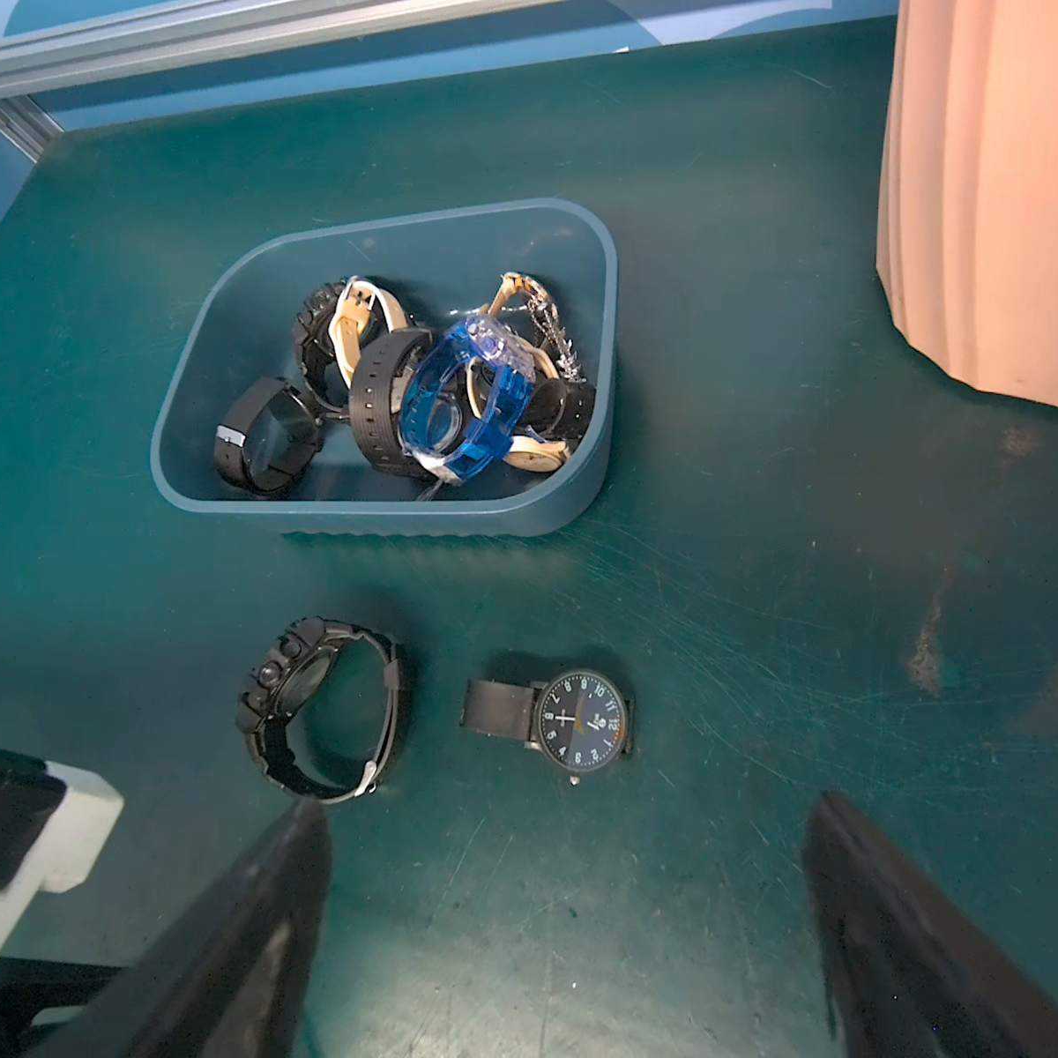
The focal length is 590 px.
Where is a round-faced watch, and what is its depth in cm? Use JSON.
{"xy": [566, 718], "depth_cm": 25.7}
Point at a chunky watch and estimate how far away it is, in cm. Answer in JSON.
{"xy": [296, 666], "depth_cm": 26.9}
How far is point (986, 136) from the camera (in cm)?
18.1
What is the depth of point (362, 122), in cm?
49.7
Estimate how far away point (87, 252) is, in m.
0.53
